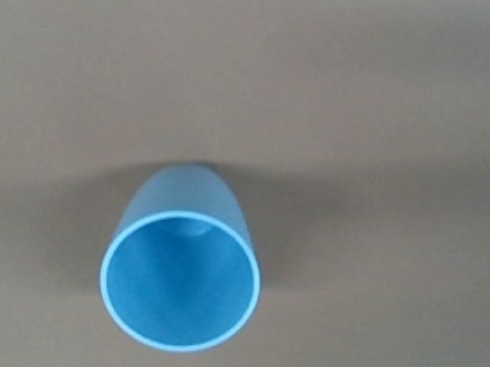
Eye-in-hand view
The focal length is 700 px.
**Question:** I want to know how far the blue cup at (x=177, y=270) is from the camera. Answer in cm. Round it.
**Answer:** 42

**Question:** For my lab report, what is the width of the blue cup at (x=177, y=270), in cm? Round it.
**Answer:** 8

